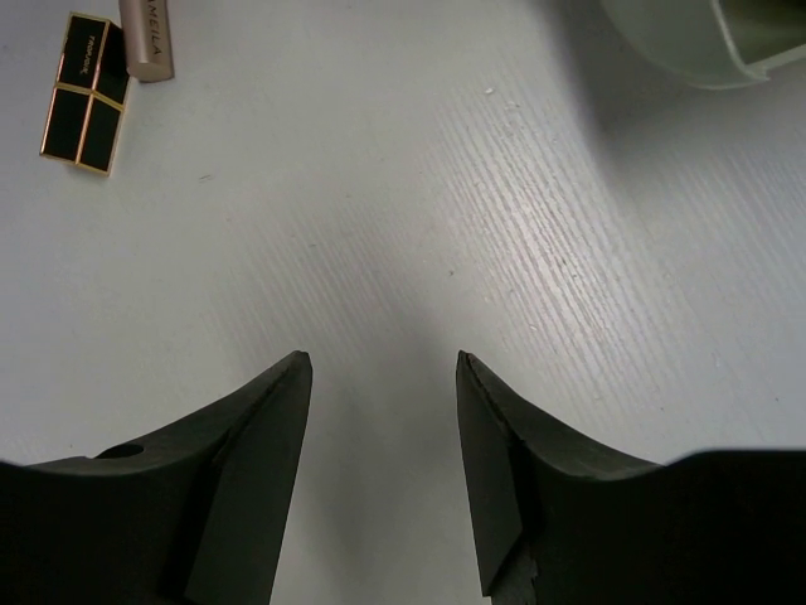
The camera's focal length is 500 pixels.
I need to line up with the rose-gold lipstick at (x=145, y=38). How far sideways?
left: 124 millimetres
Given the gripper's current pointing direction, how far ahead of the fingertips is the rose-gold lipstick at (x=145, y=38)?
~177 millimetres
